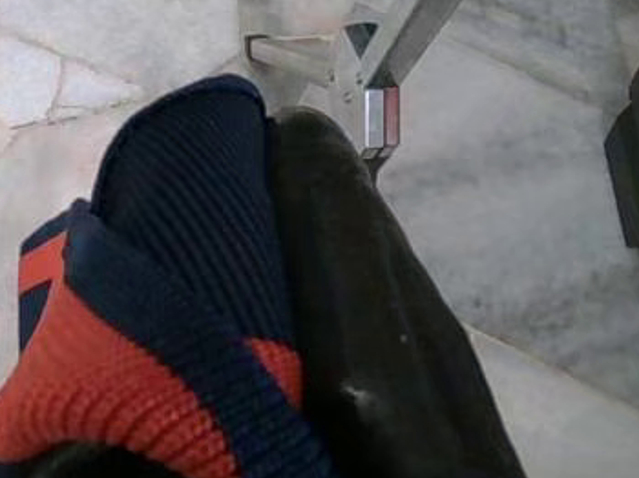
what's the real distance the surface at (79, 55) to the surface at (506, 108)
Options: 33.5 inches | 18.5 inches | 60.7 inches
18.5 inches
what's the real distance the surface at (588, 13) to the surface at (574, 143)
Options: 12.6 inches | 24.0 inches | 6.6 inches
6.6 inches
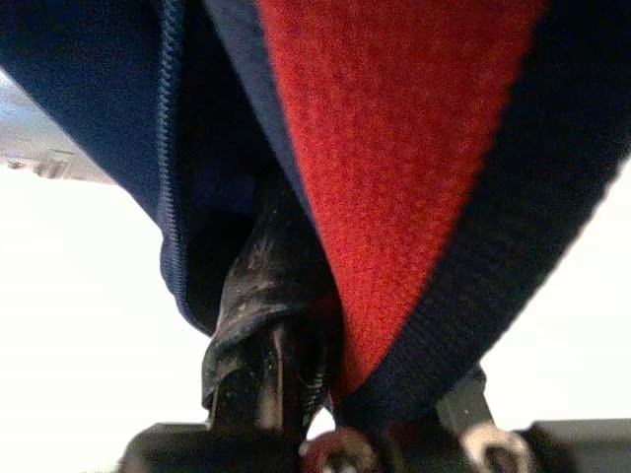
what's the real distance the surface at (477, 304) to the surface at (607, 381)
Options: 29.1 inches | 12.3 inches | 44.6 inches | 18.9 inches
29.1 inches
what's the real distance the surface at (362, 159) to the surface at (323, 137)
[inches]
0.3 inches.
